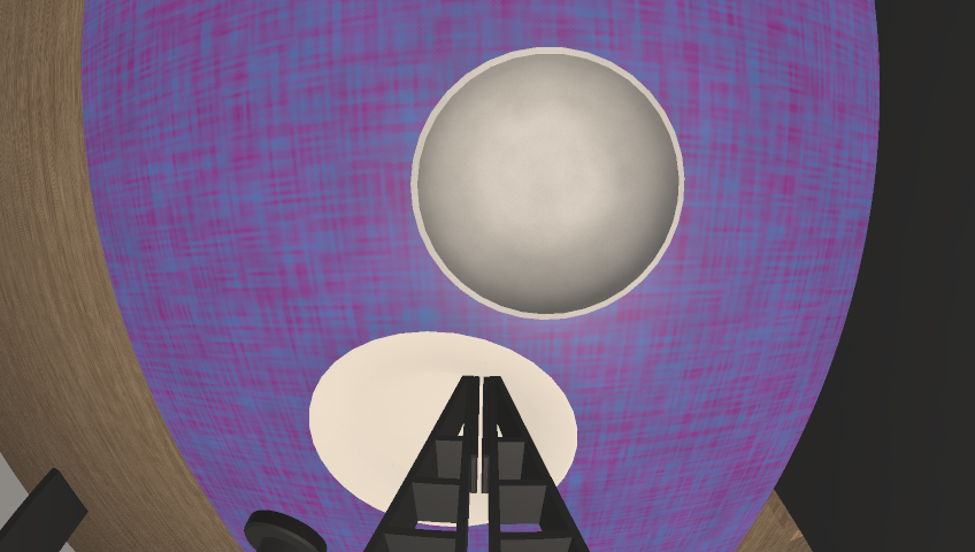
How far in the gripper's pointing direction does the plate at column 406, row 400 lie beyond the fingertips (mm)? about 128mm
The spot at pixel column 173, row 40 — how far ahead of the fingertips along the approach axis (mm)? about 132mm
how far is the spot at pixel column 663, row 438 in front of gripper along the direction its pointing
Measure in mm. about 132mm
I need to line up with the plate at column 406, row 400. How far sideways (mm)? left by 53mm
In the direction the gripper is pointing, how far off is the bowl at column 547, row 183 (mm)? about 129mm
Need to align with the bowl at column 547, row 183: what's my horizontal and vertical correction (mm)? right by 34mm and up by 37mm
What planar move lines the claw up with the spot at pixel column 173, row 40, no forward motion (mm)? left by 200mm and up by 145mm
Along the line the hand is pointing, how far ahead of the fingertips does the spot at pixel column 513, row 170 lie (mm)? about 129mm
